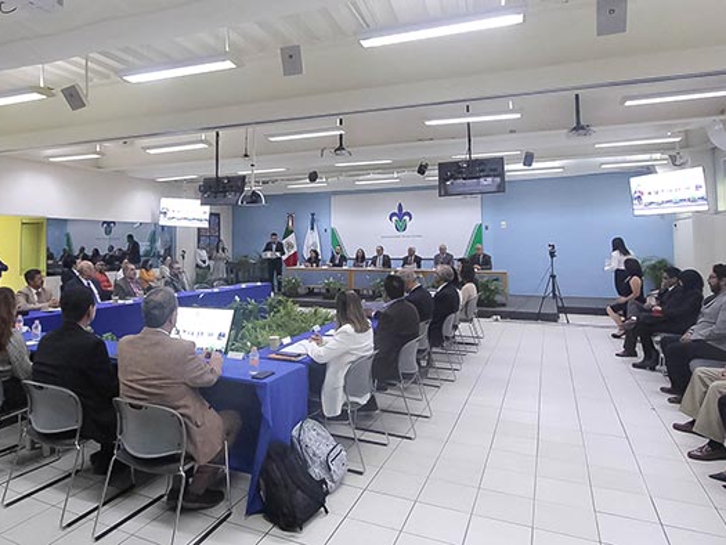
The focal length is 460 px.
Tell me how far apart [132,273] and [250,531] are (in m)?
5.29

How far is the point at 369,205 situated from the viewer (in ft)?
44.5

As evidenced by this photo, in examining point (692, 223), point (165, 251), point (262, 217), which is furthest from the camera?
point (262, 217)

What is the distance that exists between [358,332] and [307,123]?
15.7ft

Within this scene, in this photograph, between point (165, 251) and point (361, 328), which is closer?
point (361, 328)

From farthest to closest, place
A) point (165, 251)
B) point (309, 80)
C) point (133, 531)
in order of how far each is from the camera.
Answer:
1. point (165, 251)
2. point (309, 80)
3. point (133, 531)

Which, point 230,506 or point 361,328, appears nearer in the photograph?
point 230,506

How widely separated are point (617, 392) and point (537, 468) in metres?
2.19

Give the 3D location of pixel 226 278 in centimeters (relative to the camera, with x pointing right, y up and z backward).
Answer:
(-404, -18, -1315)

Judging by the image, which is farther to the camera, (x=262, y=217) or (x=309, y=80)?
(x=262, y=217)

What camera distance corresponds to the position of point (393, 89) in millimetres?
4850

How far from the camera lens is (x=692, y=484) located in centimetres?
298

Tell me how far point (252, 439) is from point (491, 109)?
17.3ft

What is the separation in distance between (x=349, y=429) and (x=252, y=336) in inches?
44.4

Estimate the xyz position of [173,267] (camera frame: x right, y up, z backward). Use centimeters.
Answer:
(-382, 10, -892)

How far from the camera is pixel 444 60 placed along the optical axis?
4.69 meters

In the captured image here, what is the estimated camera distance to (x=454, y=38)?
4.61m

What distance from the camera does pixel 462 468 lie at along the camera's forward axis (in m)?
3.12

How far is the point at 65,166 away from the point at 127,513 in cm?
888

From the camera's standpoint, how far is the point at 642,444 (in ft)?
11.7

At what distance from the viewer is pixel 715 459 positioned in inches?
130

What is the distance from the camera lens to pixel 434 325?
5248 millimetres

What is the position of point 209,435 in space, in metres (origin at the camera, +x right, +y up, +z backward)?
(-0.80, -0.84, -2.31)
